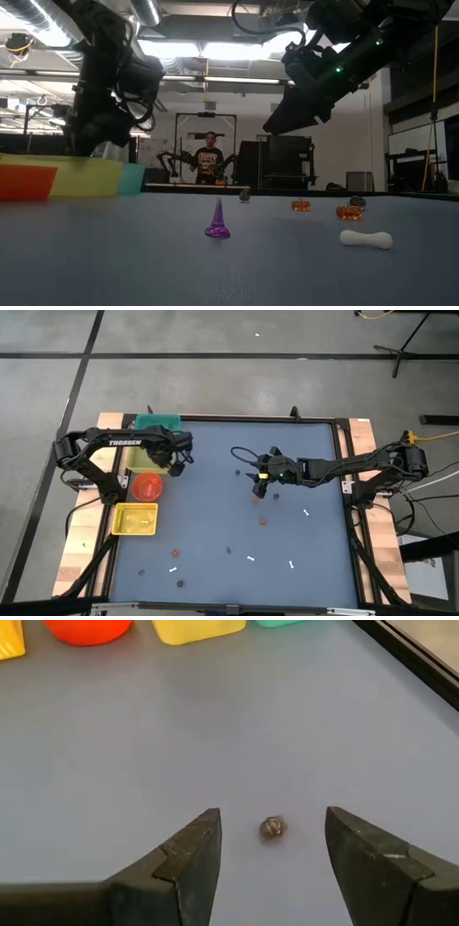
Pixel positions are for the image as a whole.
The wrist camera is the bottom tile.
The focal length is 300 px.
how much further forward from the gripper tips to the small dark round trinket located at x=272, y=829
roughly 10.6 centimetres
